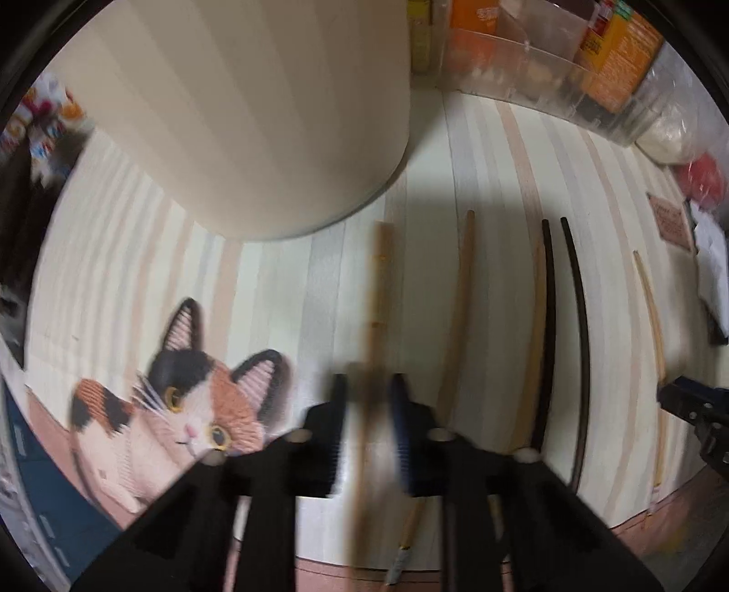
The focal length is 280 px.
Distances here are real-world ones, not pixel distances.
Q: distance between the spot at pixel (386, 440) and the spot at pixel (222, 257)? Reply in plain English.
It comes to 0.139 meters.

Give the depth of the spot at pixel (222, 257) relative to the camera. Reply in plain English.
The depth is 0.151 meters.

How far from the camera would you say the spot at pixel (243, 393) is? Reply in plain English.
Its depth is about 0.135 meters.

